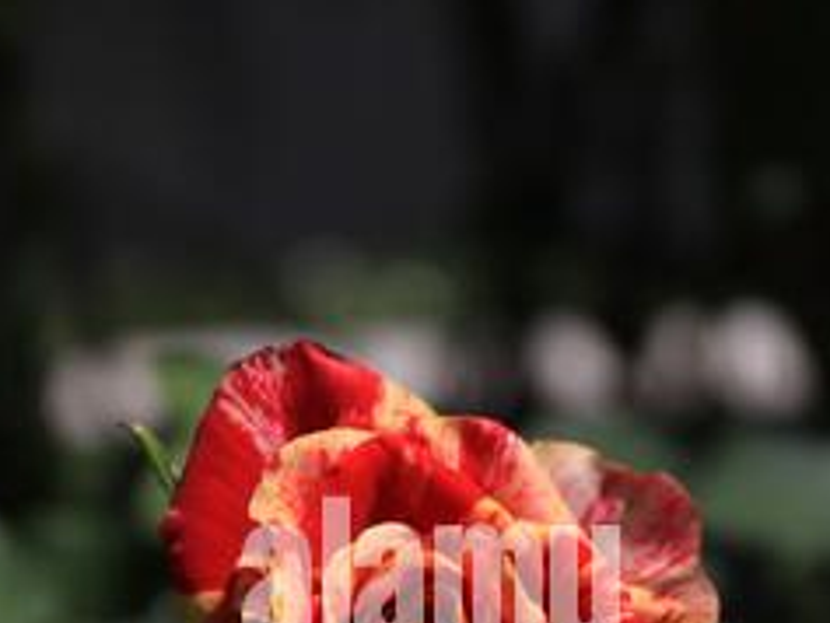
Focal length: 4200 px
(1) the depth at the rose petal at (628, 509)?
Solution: 553 millimetres
